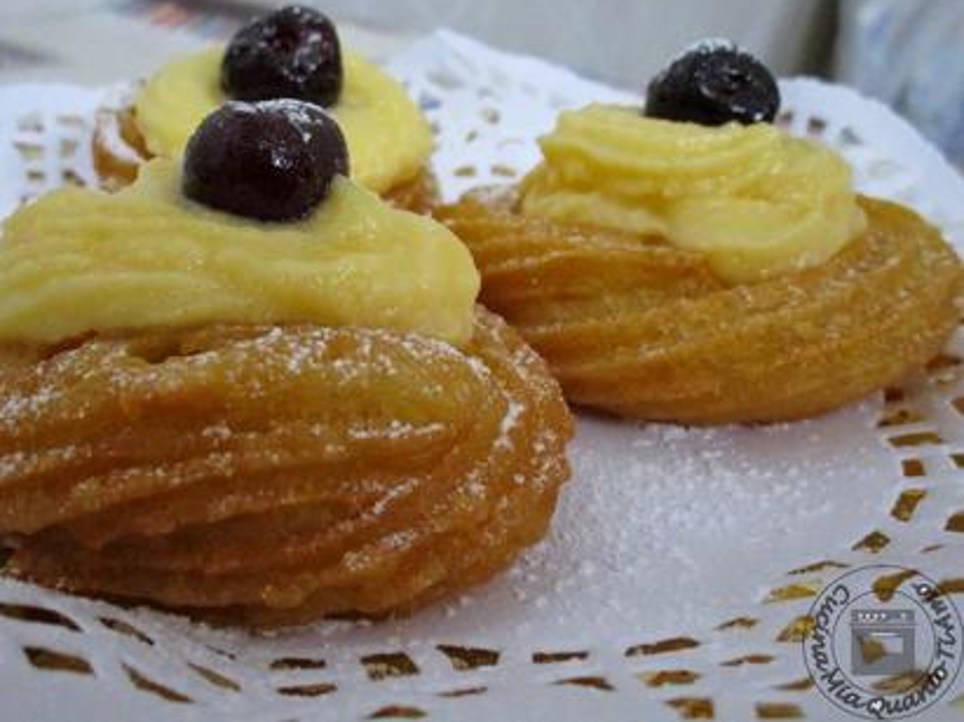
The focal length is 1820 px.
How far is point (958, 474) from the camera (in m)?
0.266
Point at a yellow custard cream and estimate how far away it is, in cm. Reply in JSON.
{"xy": [221, 268], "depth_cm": 23.8}
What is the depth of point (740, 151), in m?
0.294
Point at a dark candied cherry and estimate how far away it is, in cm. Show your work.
Location: (266, 160)
Opposite edges: (184, 169), (345, 151)
Apparent size = √((345 − 184)² + (169 − 151)²) = 162 px
Real size ≈ 2.2 cm
Distance from the camera = focal length × real size / apparent size = 1820 × 2.2 / 162 = 24.7 cm
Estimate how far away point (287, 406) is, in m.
0.228
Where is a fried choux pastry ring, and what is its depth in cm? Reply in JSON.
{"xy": [245, 392], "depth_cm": 22.5}
